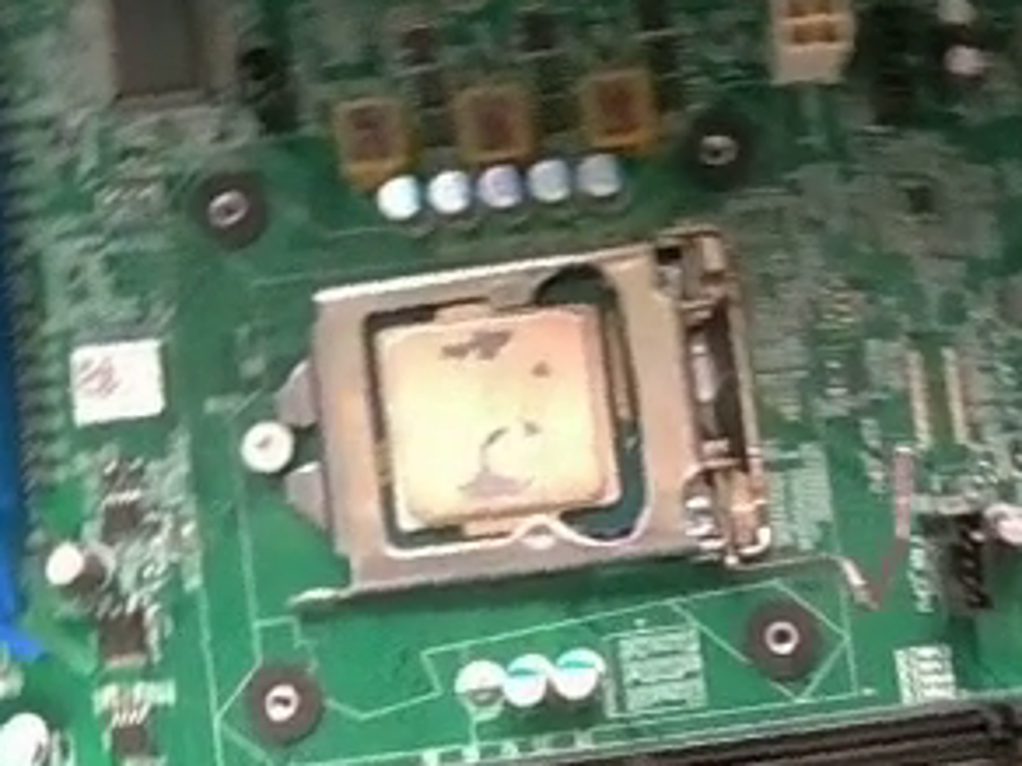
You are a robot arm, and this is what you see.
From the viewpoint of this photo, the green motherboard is twenty-one centimetres away.
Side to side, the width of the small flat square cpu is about three centimetres.
